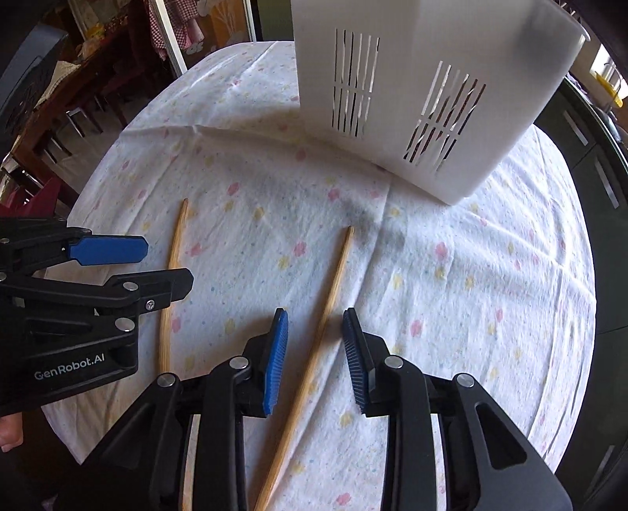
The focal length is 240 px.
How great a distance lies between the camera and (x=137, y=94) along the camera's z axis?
4.805 feet

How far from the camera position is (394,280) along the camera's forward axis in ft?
0.44

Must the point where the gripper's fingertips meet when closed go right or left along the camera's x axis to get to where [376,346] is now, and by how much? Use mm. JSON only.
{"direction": "right", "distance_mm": 25}

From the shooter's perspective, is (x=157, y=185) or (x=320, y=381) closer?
(x=320, y=381)

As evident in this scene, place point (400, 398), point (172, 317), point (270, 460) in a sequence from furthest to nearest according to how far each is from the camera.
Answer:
point (172, 317), point (270, 460), point (400, 398)

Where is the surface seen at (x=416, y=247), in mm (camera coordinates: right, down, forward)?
(63, -7, 137)

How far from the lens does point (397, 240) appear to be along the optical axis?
13.9 centimetres

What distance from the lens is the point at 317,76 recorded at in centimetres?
11.5

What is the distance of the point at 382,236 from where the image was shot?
0.462 ft

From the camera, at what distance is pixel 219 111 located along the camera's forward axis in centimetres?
19.1

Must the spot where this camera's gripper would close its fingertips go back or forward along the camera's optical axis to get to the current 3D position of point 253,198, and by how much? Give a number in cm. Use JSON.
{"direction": "forward", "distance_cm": 2.5}

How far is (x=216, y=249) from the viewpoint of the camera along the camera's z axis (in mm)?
143

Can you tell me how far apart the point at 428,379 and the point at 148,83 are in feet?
6.41

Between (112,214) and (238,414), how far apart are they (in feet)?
0.66

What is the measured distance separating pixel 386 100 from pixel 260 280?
0.406 feet

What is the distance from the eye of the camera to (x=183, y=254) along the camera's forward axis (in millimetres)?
143

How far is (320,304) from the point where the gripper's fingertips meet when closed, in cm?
1.3

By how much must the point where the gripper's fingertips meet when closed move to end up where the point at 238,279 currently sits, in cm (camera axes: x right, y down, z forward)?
(-4.4, -2.5, 0.7)

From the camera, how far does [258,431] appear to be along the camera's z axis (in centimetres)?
10.8

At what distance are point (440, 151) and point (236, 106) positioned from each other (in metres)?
0.18

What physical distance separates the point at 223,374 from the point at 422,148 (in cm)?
15.1

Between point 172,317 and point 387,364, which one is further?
point 172,317

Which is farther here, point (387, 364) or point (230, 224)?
point (230, 224)

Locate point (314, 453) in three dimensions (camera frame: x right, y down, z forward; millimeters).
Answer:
(1, 107, 102)

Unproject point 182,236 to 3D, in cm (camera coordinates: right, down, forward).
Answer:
(-8.7, -1.6, 14.7)

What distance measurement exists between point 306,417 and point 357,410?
0.090 ft

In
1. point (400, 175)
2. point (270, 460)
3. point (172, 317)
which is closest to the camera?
point (270, 460)
